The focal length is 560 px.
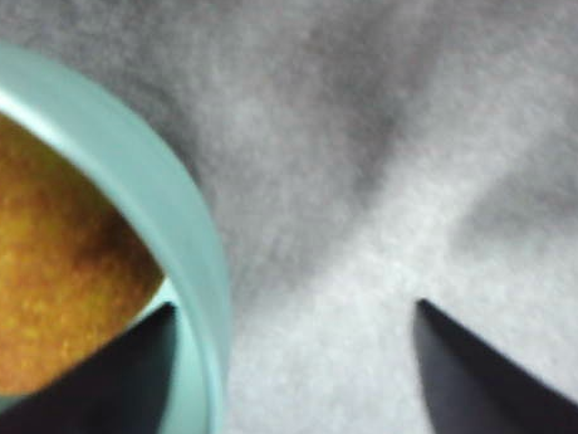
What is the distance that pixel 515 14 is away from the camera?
11.5cm

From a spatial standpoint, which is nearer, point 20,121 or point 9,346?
point 20,121

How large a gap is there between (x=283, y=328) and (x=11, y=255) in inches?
3.07

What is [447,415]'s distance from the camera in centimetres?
10.2

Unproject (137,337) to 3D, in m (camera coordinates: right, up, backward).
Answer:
(-0.028, -0.022, -0.106)

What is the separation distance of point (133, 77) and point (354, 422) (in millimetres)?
116

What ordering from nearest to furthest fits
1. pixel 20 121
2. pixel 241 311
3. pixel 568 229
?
pixel 20 121 → pixel 568 229 → pixel 241 311

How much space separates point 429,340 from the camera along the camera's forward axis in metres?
0.109

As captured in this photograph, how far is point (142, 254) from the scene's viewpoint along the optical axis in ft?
0.388

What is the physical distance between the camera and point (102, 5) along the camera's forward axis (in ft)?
0.426

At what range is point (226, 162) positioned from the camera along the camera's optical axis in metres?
0.142

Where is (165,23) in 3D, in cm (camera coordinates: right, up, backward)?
(-2.9, 4.5, -12.9)

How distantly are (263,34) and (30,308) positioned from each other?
0.246 ft

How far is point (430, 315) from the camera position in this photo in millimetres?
113

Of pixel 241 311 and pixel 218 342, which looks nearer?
pixel 218 342

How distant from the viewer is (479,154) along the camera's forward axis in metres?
0.129

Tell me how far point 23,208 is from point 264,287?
2.75 inches

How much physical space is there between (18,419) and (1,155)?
0.051m

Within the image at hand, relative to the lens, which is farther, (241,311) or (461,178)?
(241,311)

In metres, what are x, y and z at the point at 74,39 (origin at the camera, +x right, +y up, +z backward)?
(-0.051, 0.043, -0.135)

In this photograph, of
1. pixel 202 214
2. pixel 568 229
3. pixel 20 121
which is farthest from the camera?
pixel 568 229

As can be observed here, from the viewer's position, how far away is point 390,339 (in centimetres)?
15.7

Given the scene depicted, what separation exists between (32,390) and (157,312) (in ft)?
0.119
